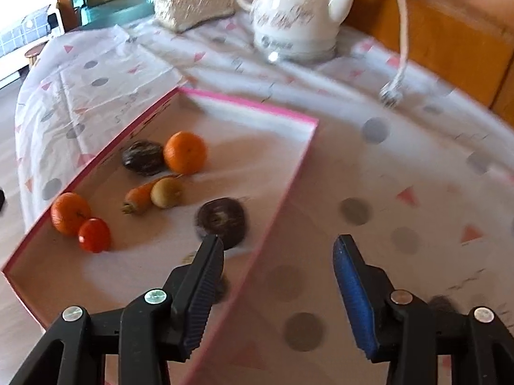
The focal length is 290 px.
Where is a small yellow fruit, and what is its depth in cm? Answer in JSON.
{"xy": [167, 193], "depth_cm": 23.7}
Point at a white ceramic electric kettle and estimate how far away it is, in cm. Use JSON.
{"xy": [298, 10], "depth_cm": 39.5}
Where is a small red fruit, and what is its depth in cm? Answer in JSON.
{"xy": [93, 233], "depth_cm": 19.8}
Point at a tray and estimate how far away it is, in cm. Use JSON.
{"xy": [259, 144], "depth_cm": 31.3}
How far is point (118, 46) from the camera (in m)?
0.525
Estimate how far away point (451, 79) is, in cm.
39.6
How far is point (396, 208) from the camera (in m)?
0.265
